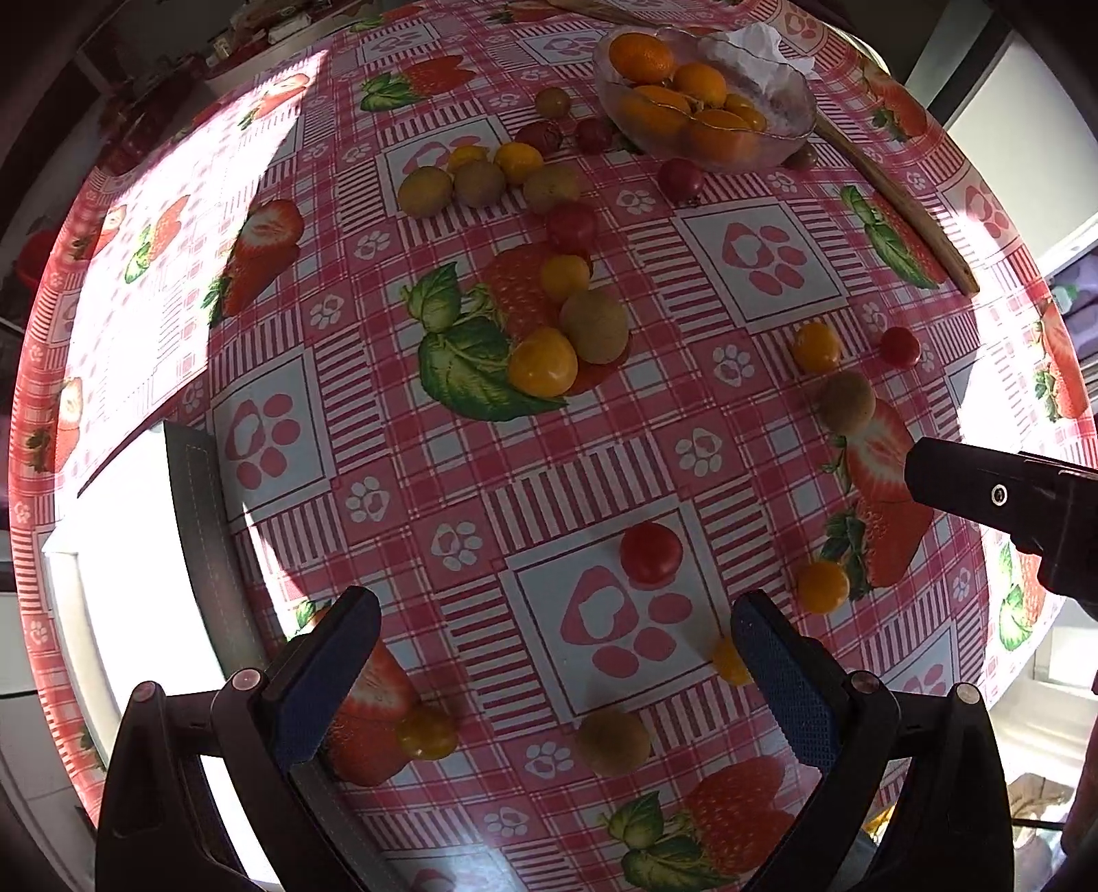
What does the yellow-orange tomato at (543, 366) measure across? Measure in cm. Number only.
2.4
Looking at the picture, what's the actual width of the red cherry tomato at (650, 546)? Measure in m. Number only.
0.021
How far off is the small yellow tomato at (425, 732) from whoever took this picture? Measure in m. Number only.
0.130
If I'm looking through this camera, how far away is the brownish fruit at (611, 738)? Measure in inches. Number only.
4.8
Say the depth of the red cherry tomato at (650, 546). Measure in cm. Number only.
13.8
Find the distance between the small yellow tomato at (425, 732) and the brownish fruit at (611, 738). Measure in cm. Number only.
6.8
